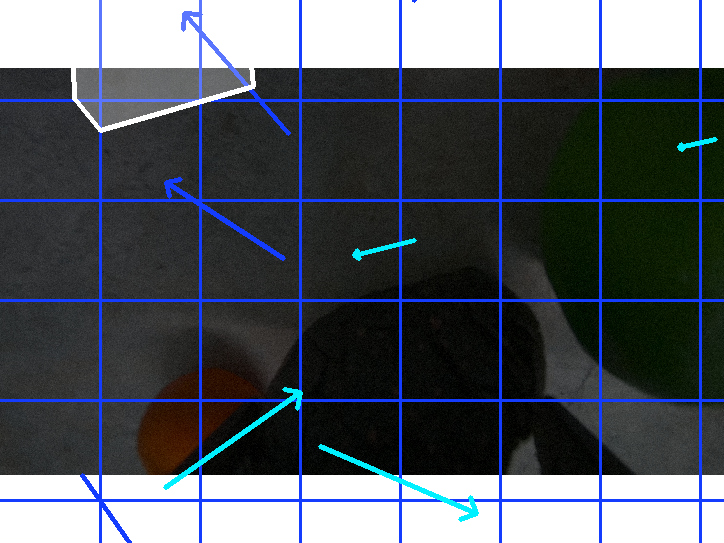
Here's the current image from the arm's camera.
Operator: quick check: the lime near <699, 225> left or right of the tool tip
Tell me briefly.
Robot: Right.
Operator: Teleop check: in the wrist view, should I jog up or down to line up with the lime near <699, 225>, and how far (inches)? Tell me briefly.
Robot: Roughly 2.6 inches up.
